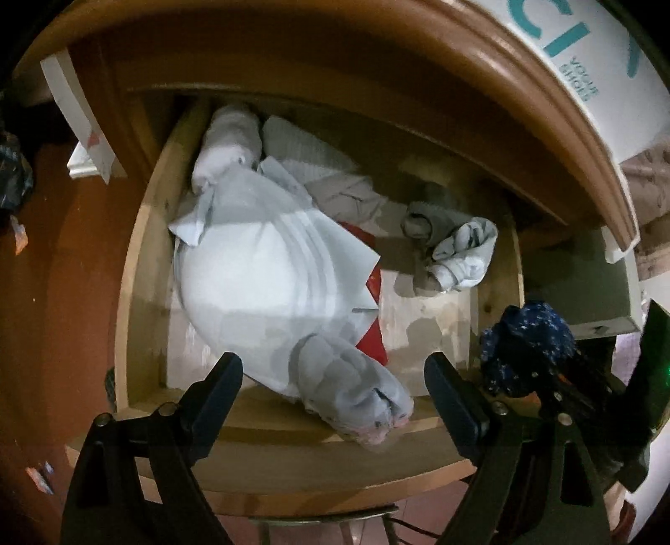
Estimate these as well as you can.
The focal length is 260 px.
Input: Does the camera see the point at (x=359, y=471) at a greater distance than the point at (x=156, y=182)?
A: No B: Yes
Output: A
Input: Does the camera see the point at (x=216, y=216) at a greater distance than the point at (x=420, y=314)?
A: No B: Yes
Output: A
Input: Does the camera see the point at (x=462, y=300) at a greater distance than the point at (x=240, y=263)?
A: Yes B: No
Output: A
